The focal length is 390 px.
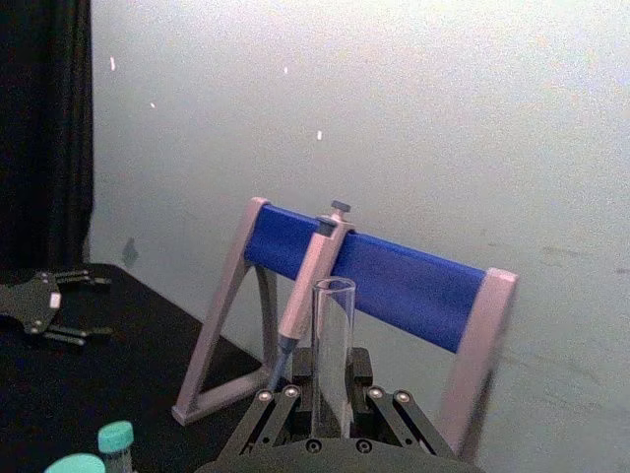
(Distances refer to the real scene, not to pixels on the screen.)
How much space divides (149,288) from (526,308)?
2.283ft

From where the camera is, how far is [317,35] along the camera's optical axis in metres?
0.510

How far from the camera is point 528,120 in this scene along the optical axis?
367 mm

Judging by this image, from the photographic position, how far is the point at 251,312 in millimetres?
626

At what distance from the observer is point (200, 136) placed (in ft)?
2.231

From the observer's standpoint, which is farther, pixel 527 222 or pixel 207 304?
pixel 207 304

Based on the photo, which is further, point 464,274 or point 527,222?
point 527,222

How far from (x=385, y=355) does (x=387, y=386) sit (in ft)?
0.129

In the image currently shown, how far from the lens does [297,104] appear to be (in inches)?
21.30

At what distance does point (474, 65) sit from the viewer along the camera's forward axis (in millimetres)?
393

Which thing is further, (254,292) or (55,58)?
(55,58)

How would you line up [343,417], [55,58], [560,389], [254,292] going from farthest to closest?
1. [55,58]
2. [254,292]
3. [560,389]
4. [343,417]

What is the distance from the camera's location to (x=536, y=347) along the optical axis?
0.377 m

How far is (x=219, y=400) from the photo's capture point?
0.486 metres

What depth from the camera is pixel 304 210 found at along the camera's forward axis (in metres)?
0.547

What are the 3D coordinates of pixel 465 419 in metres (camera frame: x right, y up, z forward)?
(0.112, -0.134, 0.283)

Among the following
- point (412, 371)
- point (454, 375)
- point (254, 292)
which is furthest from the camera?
point (254, 292)

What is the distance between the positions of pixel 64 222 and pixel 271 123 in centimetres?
67.4

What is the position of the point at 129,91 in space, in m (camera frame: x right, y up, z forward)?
(-0.389, 0.309, 0.816)

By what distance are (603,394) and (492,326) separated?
0.538 feet

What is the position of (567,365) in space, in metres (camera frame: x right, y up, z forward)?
(0.240, -0.121, 0.362)

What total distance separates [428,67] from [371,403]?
0.393 m

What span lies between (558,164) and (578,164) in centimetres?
1.5
